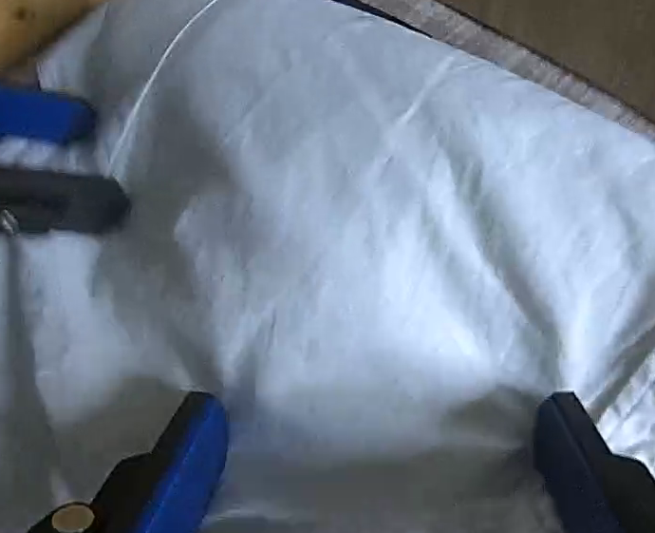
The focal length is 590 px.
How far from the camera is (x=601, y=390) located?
0.368 feet

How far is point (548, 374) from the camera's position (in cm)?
11.4

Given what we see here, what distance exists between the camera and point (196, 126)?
14.9cm

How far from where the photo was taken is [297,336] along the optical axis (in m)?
0.12

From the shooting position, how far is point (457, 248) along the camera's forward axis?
0.407 ft

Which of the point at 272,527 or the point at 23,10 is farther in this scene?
the point at 23,10

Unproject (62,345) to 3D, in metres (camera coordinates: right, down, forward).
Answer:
(-0.072, 0.021, 0.144)

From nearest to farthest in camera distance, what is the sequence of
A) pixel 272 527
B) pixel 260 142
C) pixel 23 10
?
pixel 272 527 → pixel 260 142 → pixel 23 10

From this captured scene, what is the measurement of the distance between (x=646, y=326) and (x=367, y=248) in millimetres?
64

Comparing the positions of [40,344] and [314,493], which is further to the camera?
[40,344]

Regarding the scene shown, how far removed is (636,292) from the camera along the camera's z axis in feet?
0.38

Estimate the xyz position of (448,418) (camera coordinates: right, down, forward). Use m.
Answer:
(0.025, 0.032, 0.116)

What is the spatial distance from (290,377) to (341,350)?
0.041 feet

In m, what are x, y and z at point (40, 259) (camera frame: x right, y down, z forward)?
(-0.084, -0.001, 0.155)

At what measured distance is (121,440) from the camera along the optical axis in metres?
0.13

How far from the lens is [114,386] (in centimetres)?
13.7

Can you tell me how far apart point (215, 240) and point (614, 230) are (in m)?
0.09

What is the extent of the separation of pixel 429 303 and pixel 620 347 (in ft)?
0.14

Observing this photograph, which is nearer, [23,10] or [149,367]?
[149,367]

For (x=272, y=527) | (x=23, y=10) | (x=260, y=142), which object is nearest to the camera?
(x=272, y=527)

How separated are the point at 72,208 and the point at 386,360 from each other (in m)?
0.10

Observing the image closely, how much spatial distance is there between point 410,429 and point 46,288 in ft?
0.35

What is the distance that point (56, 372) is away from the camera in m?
0.14
